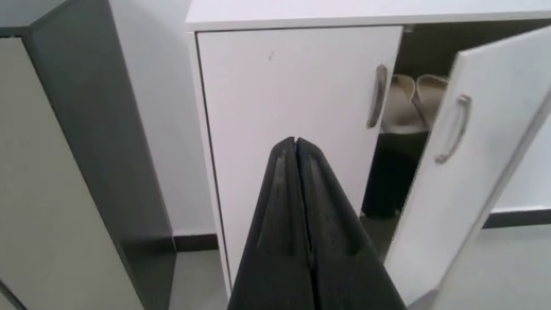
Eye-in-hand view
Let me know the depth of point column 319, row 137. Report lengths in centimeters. Approximately 48.5 cm
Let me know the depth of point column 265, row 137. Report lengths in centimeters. Approximately 47.3 cm
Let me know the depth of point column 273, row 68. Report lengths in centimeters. Approximately 41.2 cm
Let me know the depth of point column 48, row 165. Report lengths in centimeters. Approximately 46.4 cm
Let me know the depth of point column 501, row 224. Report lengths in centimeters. Approximately 109.0 cm
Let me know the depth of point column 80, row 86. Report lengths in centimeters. Approximately 47.7 cm
